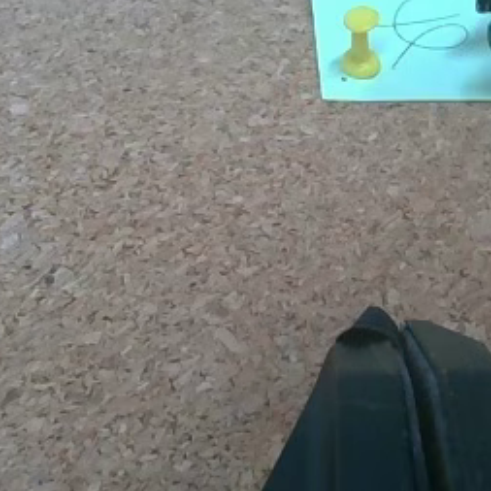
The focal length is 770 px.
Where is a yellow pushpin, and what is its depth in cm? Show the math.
Position in the image: (360, 61)
Opposite edges: (360, 6), (360, 78)
Apparent size = 78 - 6 = 72 px
Real size: about 1.4 cm
Depth = focal length * real size / apparent size = 770 * 1.4 / 72 = 15.0 cm
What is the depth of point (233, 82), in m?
0.150
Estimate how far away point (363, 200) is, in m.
0.130
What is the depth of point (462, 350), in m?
0.090
